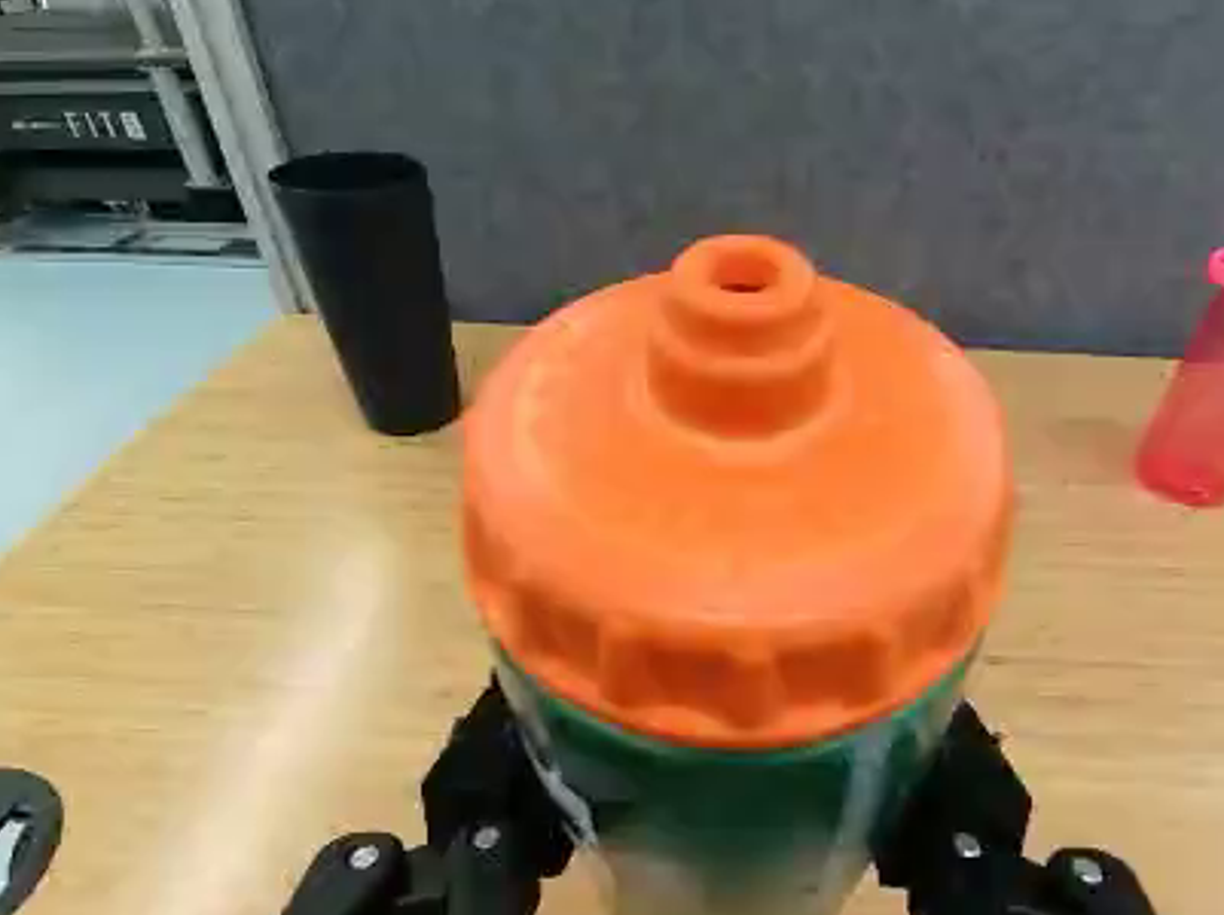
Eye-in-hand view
The span of the black cup from edge to edge is 7 centimetres.
Looking through the camera, the black cup is about 40 centimetres away.
